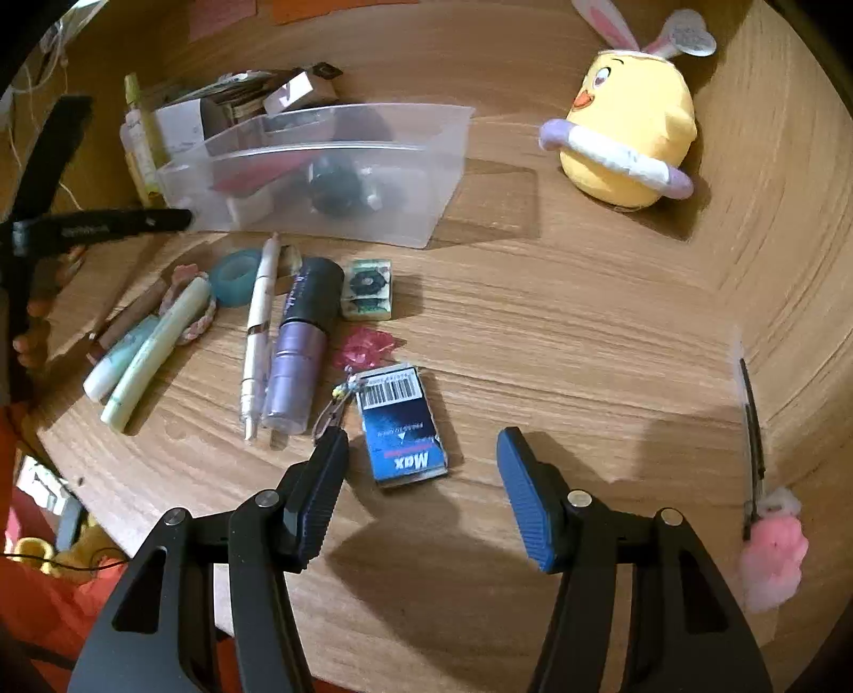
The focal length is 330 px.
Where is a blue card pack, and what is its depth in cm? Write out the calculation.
Location: (404, 443)
Endpoints: (365, 432), (432, 417)
Size in the image = sqrt((432 - 365)^2 + (432 - 417)^2) = 69 px
Actual size: about 2.7 cm
Depth = focal length * actual size / size in the image = 330 * 2.7 / 69 = 12.9 cm
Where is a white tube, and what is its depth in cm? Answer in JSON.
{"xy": [193, 299], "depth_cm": 16.5}
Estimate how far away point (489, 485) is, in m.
0.117
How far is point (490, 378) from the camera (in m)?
0.148
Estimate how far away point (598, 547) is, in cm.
5.5
